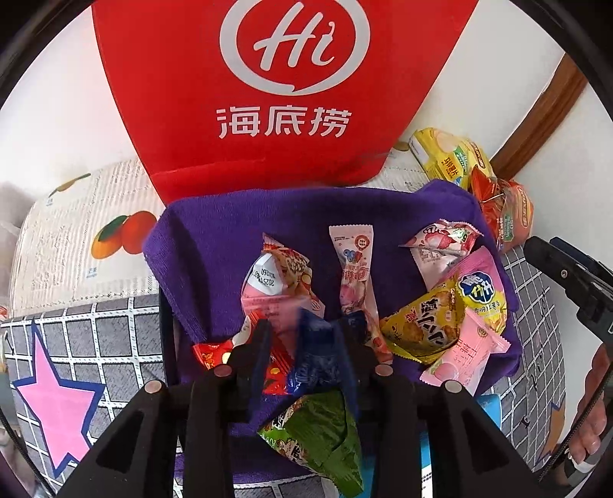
Input: Is point x=239, y=452 less than 10 inches away from where the picture was taken? (yes/no)
Output: Yes
Input: How far is it from point x=217, y=355 over to point x=423, y=208?
Output: 9.1 inches
Input: Would point x=423, y=208 be more than 14 inches from the camera in this shot? (yes/no)
Output: No
Input: Which is closer to the camera if you compare point x=377, y=351 and point x=222, y=290?
Output: Point x=377, y=351
Input: Checking: how far is point x=222, y=290 from point x=377, y=351?
Output: 4.9 inches
Input: Tell me how far into the scene point x=235, y=325 sits, measured from the camera.
Output: 6.6 inches
